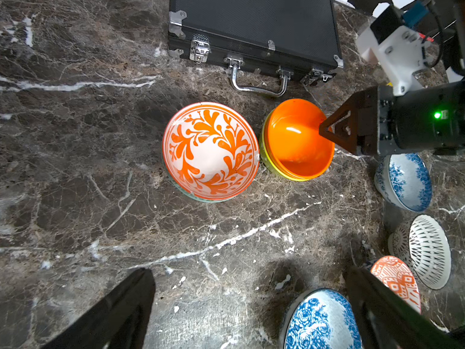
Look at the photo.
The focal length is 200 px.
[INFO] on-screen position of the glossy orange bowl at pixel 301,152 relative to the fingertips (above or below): above
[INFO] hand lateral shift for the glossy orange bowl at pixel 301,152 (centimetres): 8.1 to the right
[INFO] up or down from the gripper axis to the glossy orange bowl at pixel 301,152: down
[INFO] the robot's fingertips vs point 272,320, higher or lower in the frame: higher
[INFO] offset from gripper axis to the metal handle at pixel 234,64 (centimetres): 2.5 to the left; 7.3 up
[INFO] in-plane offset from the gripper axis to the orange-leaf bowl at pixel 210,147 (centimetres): 5.5 to the left; 2.1 down
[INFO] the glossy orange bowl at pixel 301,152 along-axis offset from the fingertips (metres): 0.235
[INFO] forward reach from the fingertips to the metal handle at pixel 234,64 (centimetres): 29.4
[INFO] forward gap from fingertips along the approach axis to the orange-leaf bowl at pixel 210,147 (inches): 7.7
